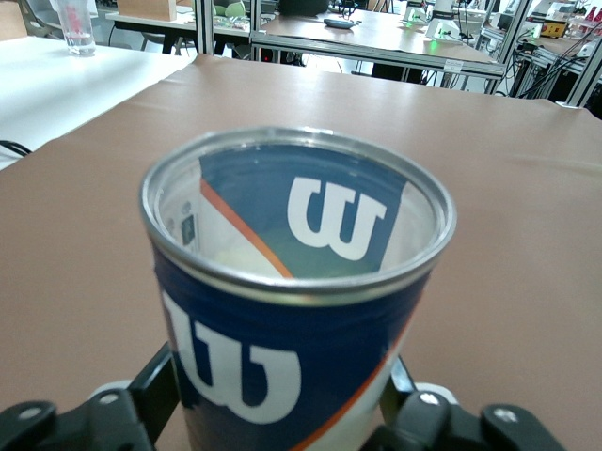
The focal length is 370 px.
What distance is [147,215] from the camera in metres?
0.10

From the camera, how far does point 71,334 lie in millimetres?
283

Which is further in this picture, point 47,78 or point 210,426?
point 47,78

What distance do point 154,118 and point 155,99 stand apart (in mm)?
124

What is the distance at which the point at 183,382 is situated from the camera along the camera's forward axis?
0.12m

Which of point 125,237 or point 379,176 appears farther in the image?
point 125,237

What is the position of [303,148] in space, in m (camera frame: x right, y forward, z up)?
(0.000, 0.148, 0.033)

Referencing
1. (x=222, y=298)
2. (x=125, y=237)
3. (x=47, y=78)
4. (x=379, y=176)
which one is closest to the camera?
(x=222, y=298)

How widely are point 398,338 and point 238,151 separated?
0.09m

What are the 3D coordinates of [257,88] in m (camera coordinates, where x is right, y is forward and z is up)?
(-0.116, 0.901, 0.349)

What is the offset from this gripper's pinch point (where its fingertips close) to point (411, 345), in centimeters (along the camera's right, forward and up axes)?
(10.1, 14.3, -3.6)

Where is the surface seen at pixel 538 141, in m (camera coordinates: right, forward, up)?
(0.510, 0.786, 0.192)

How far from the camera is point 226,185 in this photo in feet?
0.47

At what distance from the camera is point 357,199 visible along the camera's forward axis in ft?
0.49

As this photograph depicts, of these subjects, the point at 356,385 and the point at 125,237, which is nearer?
the point at 356,385

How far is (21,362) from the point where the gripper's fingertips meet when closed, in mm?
218

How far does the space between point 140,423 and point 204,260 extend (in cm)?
4.4

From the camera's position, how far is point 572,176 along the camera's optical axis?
0.65 m

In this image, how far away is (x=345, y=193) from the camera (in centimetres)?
15.1

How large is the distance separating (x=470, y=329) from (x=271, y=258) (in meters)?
0.25

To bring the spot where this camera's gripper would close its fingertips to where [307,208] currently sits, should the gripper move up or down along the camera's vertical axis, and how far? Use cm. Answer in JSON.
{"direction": "up", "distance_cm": 7.1}

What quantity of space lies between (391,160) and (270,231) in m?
0.06

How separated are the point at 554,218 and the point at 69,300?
598 mm

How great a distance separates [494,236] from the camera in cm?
45.8

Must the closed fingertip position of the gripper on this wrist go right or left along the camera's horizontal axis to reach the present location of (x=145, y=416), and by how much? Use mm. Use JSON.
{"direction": "left", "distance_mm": 30}

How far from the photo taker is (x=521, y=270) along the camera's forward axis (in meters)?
0.41

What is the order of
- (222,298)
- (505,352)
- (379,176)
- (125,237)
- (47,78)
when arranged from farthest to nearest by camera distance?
(47,78), (125,237), (505,352), (379,176), (222,298)
